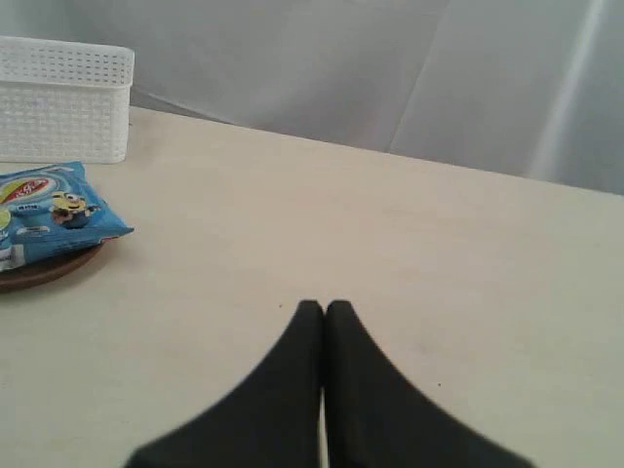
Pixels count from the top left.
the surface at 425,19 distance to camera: 848 millimetres
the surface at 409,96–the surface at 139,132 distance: 528 millimetres
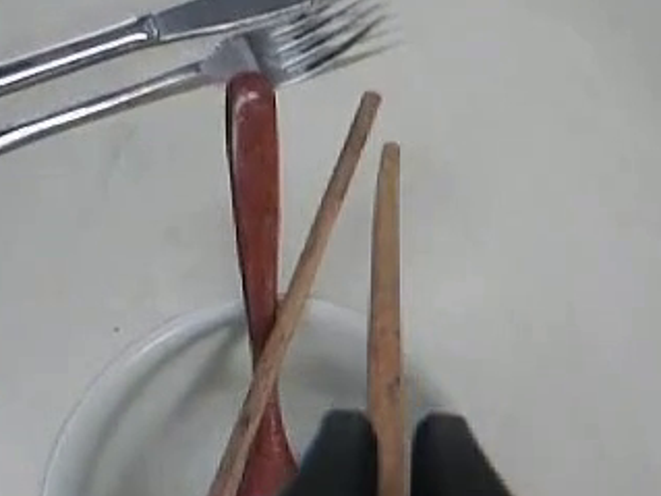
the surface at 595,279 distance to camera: 377 millimetres
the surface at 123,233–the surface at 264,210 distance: 99 millimetres
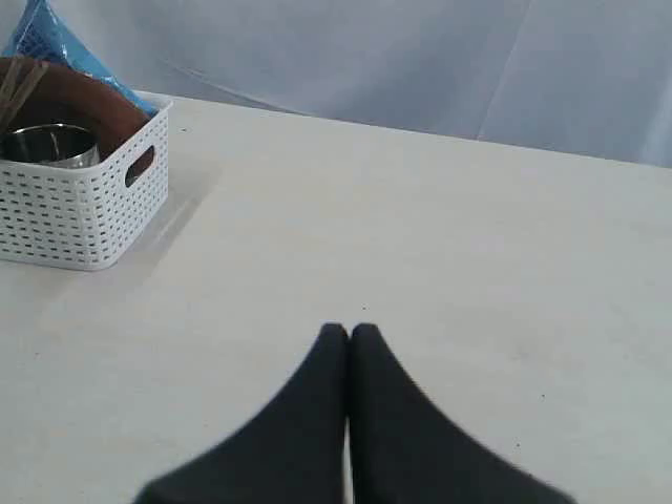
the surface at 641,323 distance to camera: 413 millimetres
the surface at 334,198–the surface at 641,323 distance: 287 millimetres
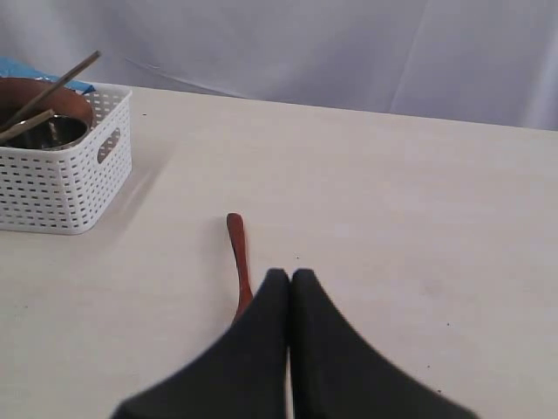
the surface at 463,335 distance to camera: 335 millimetres
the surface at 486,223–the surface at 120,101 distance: 394 millimetres
